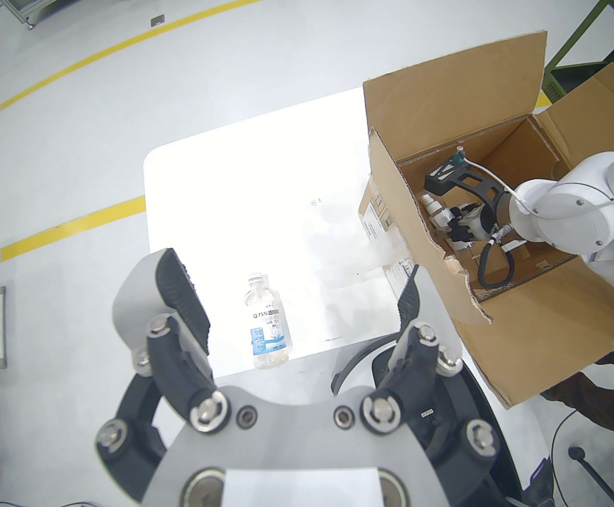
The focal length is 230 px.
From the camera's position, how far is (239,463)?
5.3 centimetres

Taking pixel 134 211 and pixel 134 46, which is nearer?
pixel 134 211

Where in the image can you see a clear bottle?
[266, 325]

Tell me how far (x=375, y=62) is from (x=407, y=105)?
0.441 metres

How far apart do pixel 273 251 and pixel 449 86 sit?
40.7 centimetres

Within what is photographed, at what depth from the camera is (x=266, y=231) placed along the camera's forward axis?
513 millimetres

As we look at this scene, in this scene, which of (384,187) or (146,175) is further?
(146,175)

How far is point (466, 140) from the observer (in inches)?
14.25

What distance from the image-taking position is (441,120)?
0.331 metres

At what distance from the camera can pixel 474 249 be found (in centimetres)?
45.8

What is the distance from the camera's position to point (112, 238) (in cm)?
57.1

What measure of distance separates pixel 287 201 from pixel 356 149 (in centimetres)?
20.3

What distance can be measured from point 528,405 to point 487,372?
308mm

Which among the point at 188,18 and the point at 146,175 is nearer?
the point at 146,175

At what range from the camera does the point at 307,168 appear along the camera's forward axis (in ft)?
1.733

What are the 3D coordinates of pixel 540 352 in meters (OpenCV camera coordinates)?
(0.296, 0.118, 0.255)

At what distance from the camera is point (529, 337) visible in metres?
0.262

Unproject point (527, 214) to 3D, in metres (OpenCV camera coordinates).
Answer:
(0.283, -0.050, 0.265)
